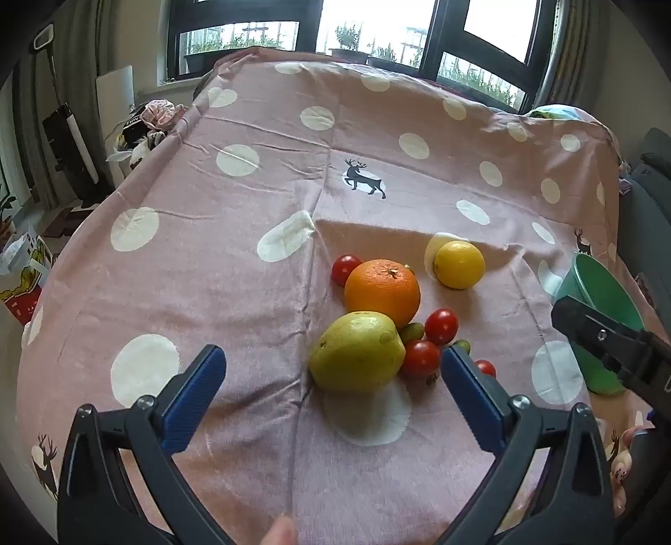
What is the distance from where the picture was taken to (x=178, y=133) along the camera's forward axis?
29.2 centimetres

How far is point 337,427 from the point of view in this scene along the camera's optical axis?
0.14m

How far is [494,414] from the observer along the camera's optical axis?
60 mm

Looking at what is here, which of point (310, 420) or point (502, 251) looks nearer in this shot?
point (310, 420)

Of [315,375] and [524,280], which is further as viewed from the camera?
[524,280]

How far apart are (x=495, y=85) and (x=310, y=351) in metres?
1.58

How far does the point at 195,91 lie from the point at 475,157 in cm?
67.6

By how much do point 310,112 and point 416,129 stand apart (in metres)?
0.22

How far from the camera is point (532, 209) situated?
455 millimetres

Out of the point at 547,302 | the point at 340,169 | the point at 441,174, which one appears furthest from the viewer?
the point at 441,174

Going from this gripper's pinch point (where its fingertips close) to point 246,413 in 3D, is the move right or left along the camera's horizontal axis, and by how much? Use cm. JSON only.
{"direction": "left", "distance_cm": 5.3}

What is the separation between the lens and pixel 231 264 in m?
0.24

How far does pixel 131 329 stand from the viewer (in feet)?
0.55

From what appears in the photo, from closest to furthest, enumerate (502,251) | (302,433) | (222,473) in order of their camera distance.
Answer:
(222,473) < (302,433) < (502,251)

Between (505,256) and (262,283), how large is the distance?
28.7 cm

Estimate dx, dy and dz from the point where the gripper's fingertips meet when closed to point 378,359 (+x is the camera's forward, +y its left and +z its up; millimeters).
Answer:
(13, -25, -15)

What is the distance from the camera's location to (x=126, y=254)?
0.21 m

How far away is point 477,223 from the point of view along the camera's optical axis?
0.36 metres

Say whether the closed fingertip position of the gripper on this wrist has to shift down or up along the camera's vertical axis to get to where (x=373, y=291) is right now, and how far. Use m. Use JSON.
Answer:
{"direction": "up", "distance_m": 0.022}

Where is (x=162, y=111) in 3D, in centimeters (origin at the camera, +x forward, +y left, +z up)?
(42.8, 42.9, 40.2)

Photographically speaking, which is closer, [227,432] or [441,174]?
[227,432]

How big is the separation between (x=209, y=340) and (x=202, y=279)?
0.223 feet

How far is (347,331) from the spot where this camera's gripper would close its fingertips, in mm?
22

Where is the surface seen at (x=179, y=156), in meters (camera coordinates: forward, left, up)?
(0.300, 0.233, 0.175)

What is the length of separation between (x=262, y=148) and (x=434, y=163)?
0.33 metres

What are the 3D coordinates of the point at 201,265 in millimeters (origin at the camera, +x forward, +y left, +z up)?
(231, 134, 8)

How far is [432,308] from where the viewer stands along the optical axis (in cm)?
23.9
